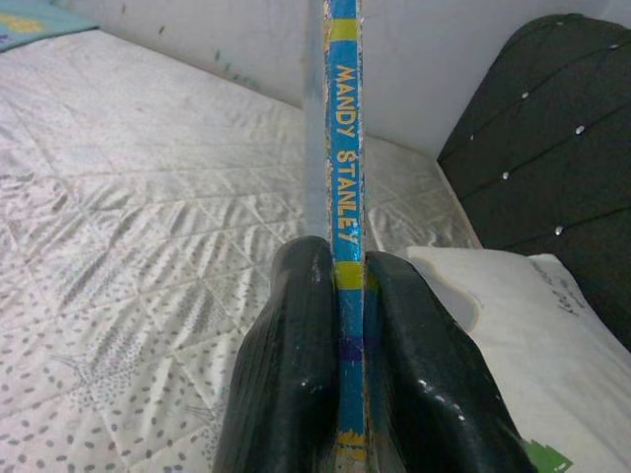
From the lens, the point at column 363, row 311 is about 84 millimeters away.
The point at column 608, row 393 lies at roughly 478 millimeters from the camera.
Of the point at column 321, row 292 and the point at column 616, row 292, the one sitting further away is the point at column 616, row 292.
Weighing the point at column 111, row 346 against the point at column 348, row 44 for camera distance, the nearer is the point at column 348, row 44.
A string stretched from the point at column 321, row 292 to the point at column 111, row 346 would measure 487 millimeters.
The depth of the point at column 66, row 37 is 1113 millimeters.
